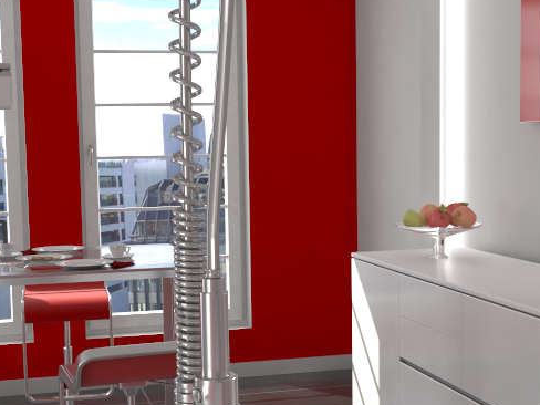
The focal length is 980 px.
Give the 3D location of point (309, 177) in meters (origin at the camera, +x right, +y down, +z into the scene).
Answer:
(0.24, -0.15, 6.01)

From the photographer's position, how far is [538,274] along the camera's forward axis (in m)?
3.96

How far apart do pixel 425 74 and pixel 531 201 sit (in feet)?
3.28

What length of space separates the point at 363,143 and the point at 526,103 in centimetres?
165

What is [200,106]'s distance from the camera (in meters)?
5.93

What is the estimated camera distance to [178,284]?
1.01 meters

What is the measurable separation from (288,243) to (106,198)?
1130mm

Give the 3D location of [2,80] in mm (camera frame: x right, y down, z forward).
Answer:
(-954, -436, 3509)

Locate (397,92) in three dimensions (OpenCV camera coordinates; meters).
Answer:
(0.70, -0.60, 5.44)

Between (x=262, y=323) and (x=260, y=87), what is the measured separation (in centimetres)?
143

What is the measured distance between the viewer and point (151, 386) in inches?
227

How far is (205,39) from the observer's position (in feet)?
19.4

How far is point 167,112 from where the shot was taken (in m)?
5.88

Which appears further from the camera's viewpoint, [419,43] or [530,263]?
[419,43]

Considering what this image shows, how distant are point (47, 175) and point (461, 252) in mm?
2386

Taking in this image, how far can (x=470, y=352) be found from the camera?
11.9ft

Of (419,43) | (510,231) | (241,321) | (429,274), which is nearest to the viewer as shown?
(429,274)

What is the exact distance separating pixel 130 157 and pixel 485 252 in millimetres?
2222

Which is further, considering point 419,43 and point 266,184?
point 266,184

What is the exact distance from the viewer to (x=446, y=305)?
3824mm

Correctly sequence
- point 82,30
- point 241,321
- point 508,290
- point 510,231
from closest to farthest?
point 508,290, point 510,231, point 82,30, point 241,321

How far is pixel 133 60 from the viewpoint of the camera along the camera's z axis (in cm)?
581

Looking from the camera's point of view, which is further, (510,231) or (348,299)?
(348,299)
